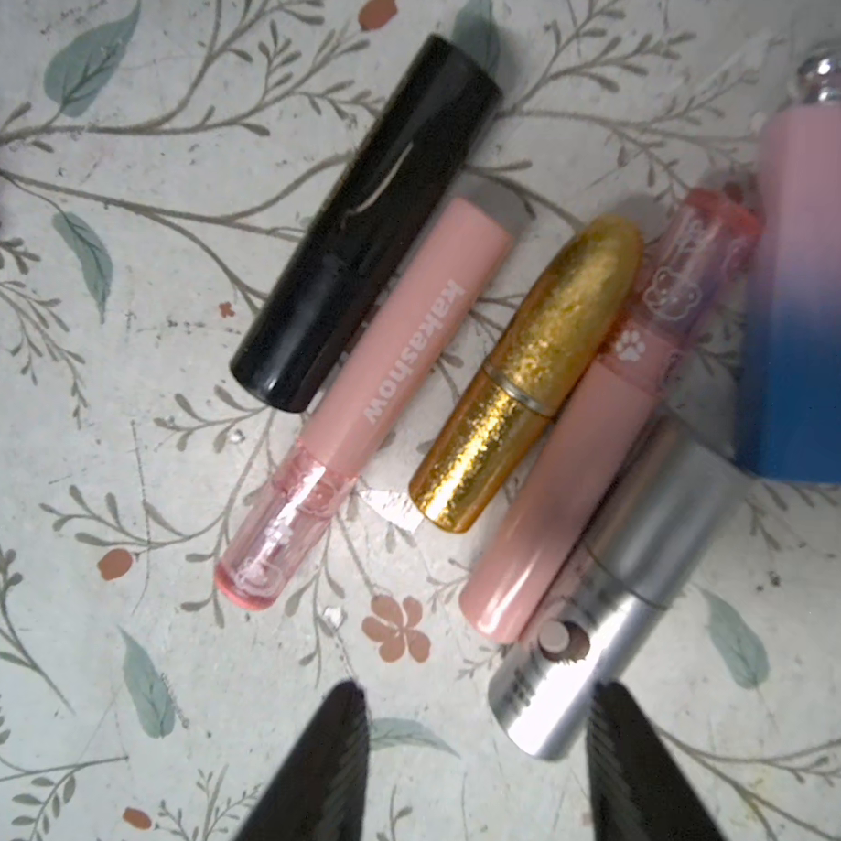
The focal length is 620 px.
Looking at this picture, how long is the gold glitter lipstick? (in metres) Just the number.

0.076

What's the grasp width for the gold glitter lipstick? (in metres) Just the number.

0.019

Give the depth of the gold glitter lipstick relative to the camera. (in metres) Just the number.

0.134

